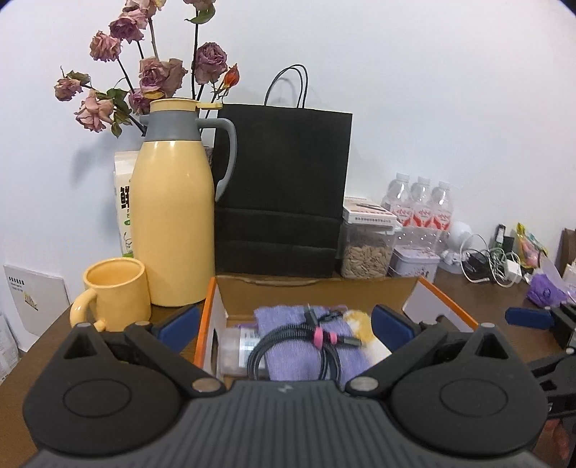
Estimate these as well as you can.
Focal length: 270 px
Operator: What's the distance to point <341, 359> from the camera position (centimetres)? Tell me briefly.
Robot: Looking through the camera, point <341, 359> is about 24.4 cm away.
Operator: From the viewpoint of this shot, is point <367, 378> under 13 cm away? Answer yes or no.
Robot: yes
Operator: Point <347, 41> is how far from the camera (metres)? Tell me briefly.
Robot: Point <347, 41> appears at a camera distance of 0.486 m.
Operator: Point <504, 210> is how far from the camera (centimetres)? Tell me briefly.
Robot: From where the picture was taken, point <504, 210> is about 63.2 cm away.
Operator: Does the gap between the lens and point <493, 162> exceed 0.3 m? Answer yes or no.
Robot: yes
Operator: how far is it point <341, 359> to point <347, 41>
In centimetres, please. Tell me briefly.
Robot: distance from point <341, 359> to point <347, 41> is roughly 63.3 cm
